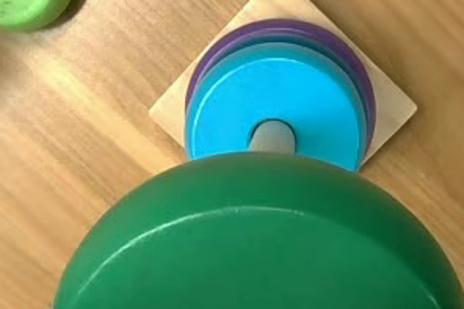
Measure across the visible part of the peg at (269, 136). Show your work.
Actual span ~ 1.3 cm
Edge pixels: (253, 136), (293, 136)
Span in the image = 293 - 253 = 40 px
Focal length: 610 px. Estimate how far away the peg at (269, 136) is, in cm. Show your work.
Depth = focal length * actual span / span in the image = 610 * 1.3 / 40 = 19.8 cm
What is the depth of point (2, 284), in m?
0.311
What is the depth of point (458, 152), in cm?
28.2
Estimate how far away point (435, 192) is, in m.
0.286
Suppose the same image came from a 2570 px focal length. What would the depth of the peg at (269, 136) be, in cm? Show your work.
Depth = focal length * actual span / span in the image = 2570 * 1.3 / 40 = 83.5 cm
